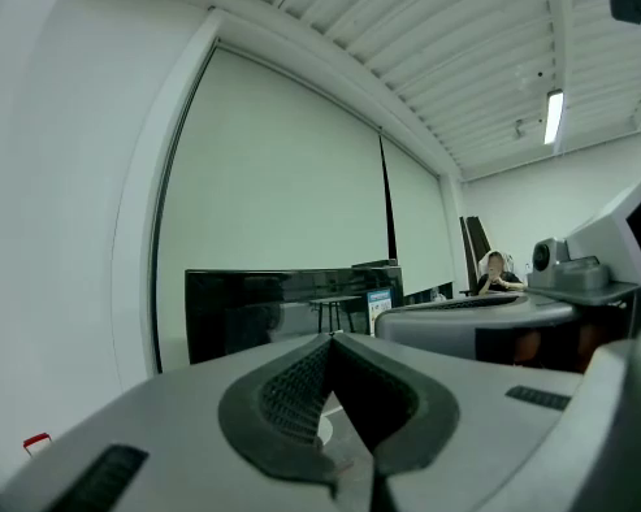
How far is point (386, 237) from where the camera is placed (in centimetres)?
179.7

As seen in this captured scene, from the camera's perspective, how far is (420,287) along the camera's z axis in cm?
205.0

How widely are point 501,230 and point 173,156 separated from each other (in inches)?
185.42

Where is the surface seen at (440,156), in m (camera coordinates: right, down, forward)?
(1.951, -1.604, 2.628)

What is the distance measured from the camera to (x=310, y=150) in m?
1.294

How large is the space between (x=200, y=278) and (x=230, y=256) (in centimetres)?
72.8

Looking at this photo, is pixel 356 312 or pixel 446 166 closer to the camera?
pixel 356 312

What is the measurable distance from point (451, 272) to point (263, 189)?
123.95 inches

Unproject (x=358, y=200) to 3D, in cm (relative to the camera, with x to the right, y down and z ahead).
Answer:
(31.4, -46.1, 157.2)

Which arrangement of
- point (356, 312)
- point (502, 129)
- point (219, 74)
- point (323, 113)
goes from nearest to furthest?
point (356, 312), point (219, 74), point (323, 113), point (502, 129)

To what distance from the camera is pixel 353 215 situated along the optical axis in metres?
1.516

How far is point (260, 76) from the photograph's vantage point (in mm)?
1054

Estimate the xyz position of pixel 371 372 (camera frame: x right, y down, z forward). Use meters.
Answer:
(0.021, 0.050, 0.077)

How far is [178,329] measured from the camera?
0.720m

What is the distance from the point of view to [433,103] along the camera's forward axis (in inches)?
70.00

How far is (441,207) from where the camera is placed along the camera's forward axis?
9.610 ft

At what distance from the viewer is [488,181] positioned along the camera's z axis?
306.3 cm

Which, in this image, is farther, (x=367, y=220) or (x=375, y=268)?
(x=367, y=220)

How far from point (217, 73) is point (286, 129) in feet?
1.959

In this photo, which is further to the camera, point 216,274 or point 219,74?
point 219,74

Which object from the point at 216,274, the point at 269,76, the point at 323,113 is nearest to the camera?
the point at 216,274

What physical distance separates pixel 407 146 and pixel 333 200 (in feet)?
5.807

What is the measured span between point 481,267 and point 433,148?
188.0 centimetres
